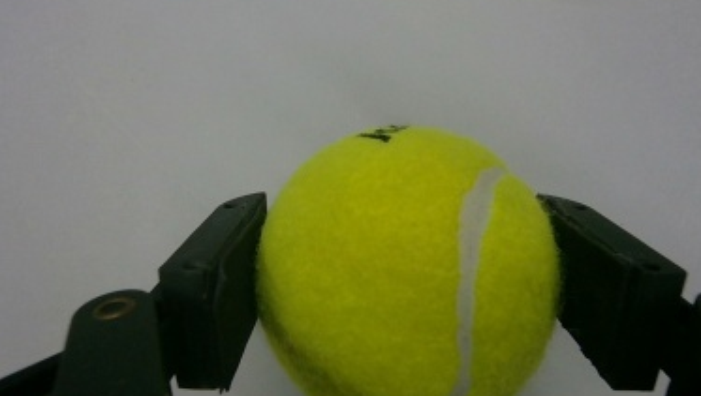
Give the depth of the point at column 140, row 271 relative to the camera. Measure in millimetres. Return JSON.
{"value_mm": 139}

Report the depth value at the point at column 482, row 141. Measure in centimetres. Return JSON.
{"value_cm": 14.9}

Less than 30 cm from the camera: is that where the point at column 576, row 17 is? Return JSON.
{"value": true}

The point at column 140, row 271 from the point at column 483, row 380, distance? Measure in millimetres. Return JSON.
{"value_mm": 117}

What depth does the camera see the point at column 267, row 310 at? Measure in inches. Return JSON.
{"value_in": 3.2}

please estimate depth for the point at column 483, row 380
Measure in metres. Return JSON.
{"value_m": 0.069}

